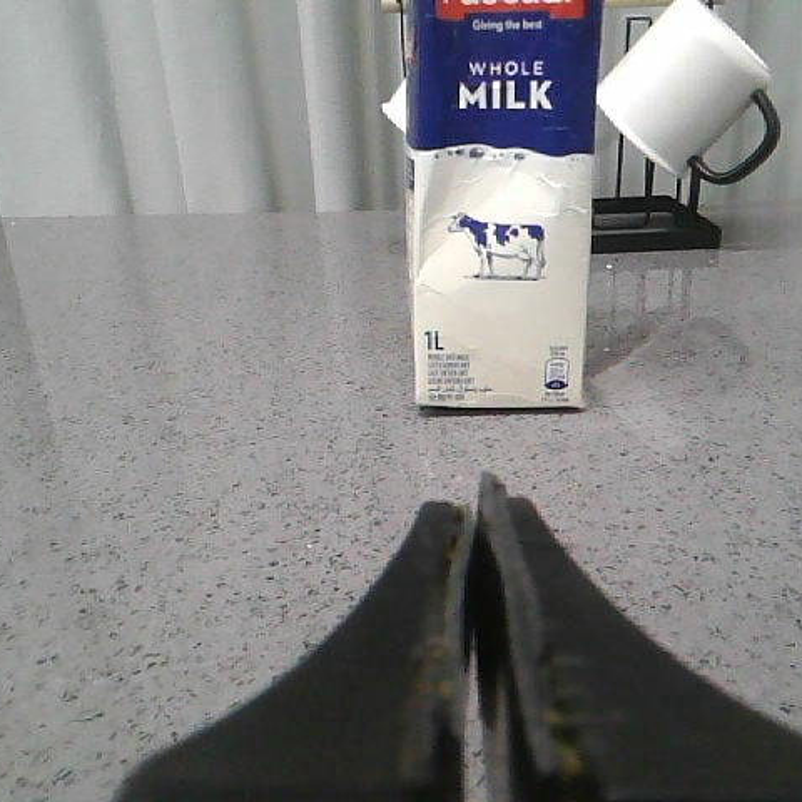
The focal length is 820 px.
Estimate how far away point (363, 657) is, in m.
0.074
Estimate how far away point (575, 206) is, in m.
0.318
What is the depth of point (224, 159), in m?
0.744
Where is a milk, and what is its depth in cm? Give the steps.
Position in the image: (500, 82)
Endpoints: (408, 203), (590, 203)
Apparent span = 590 − 408 = 182 px
True span ≈ 7.1 cm
Distance from the camera = focal length × true span ÷ apparent span = 820 × 7.1 ÷ 182 = 32.0 cm
